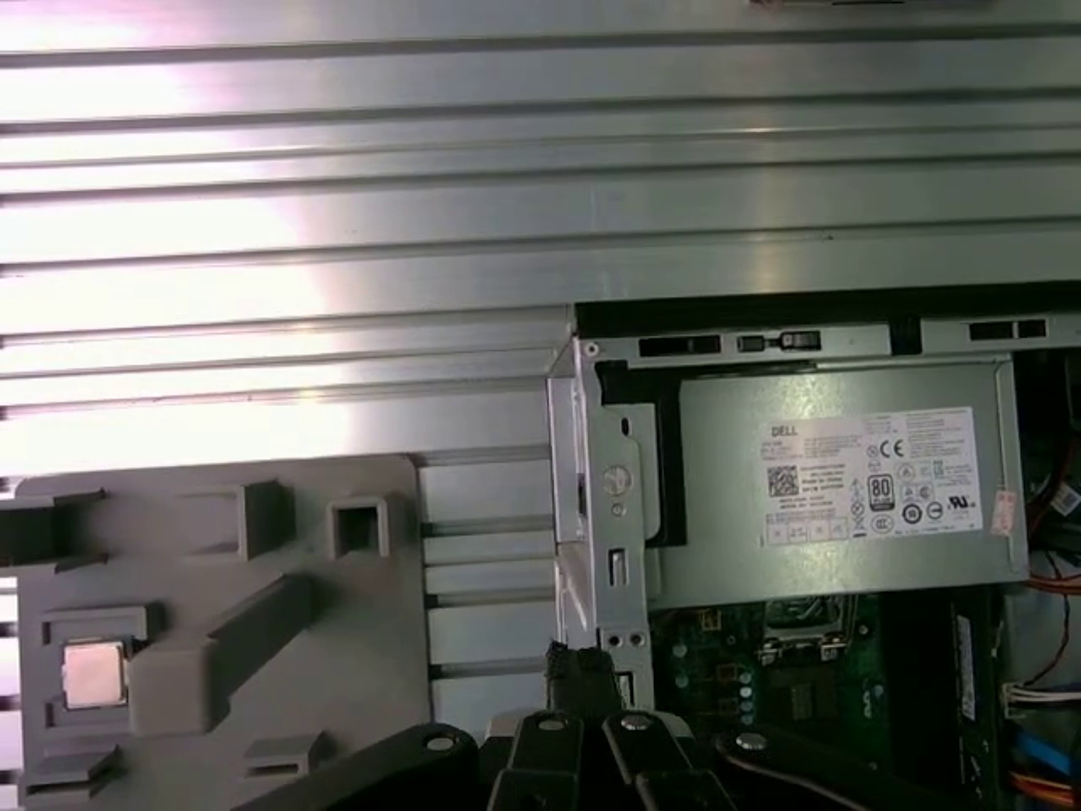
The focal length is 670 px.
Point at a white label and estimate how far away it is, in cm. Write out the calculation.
Location: (880, 473)
Edges: (763, 484), (977, 469)
Span in pixels = sqrt((977 - 763)^2 + (484 - 469)^2) = 215 px
True span: about 7.6 cm
Depth = focal length * true span / span in pixels = 670 * 7.6 / 215 = 23.7 cm
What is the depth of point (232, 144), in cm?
37.8
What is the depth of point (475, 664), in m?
0.375
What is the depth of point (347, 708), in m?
0.364
